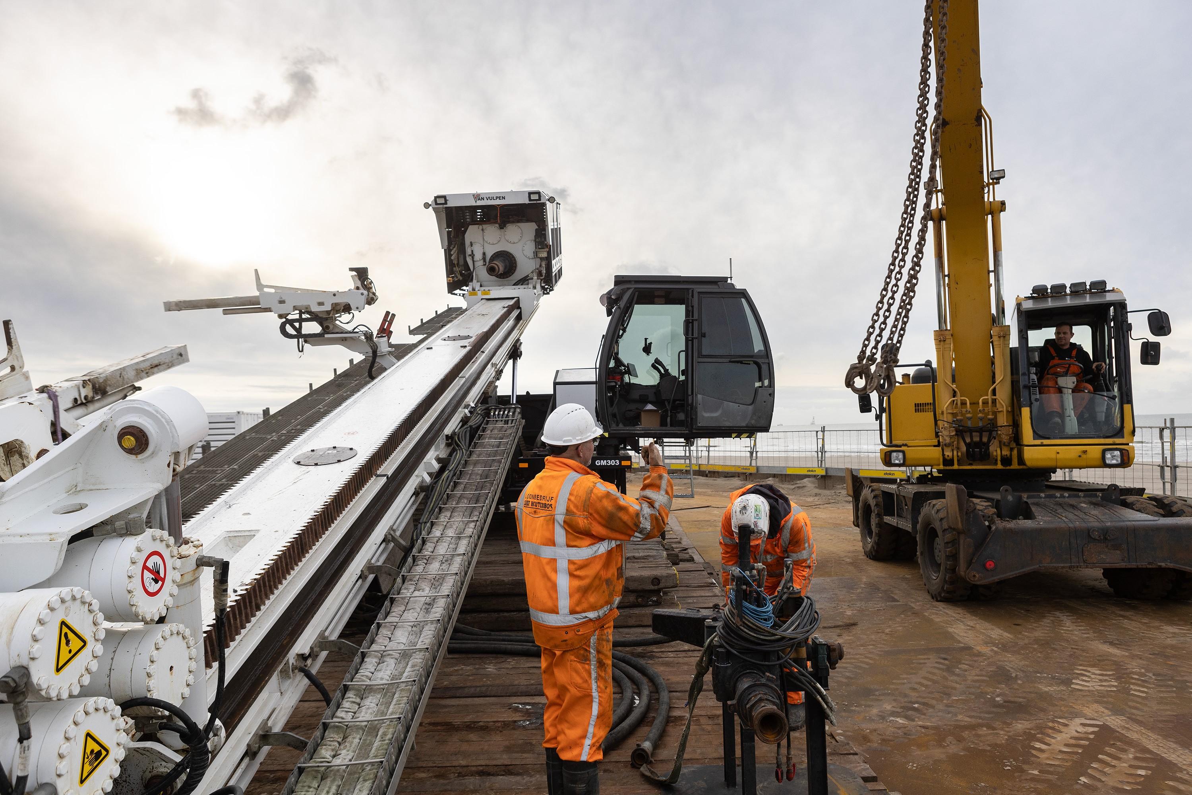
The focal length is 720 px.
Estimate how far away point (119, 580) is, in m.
1.875
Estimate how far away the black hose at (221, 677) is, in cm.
215.8
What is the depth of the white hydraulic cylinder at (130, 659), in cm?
189.0
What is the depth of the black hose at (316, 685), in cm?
303.5
